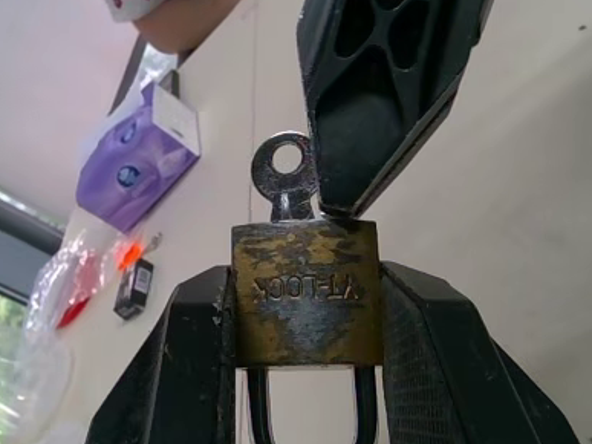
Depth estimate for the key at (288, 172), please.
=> Approximately 4.3 inches
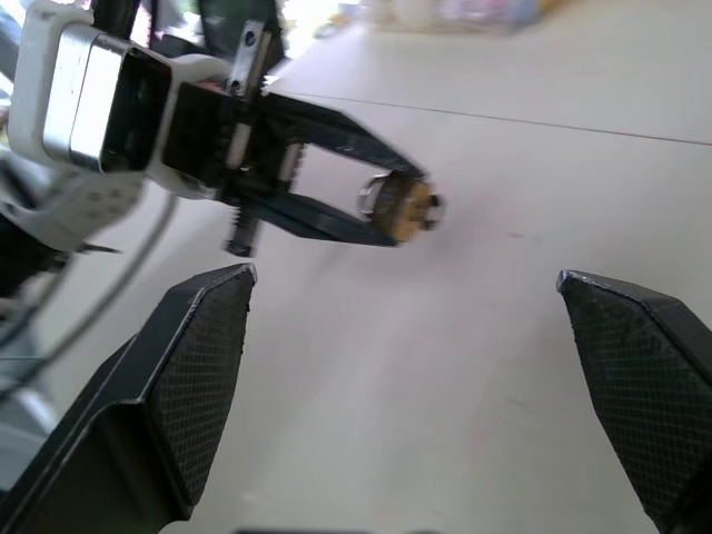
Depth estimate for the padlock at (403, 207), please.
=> Approximately 6.7 inches
